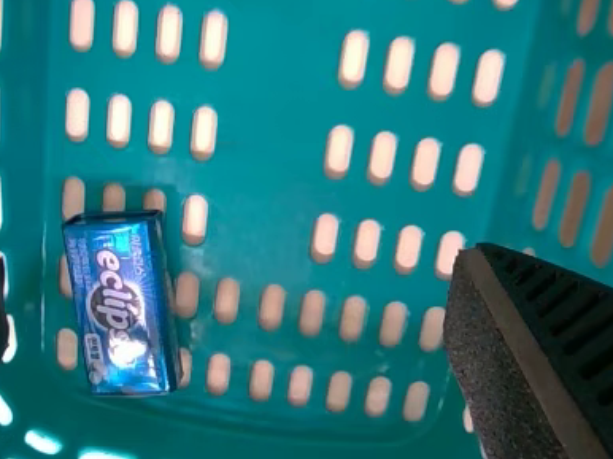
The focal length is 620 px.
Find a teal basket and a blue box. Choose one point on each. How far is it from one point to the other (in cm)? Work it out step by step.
Teal basket: at (361, 54), depth ≈ 24.5 cm
Blue box: at (118, 272), depth ≈ 25.3 cm
Gap across the image ≈ 13.1 cm
Depth gap = 25.3 − 24.5 = 0.8 cm
Straight-line distance = √(gap across the image² + depth gap²) = √(13.1² + 0.8²) = 13.1 cm
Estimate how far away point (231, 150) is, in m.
0.26
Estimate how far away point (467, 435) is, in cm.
26.3
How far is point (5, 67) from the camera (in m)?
0.23
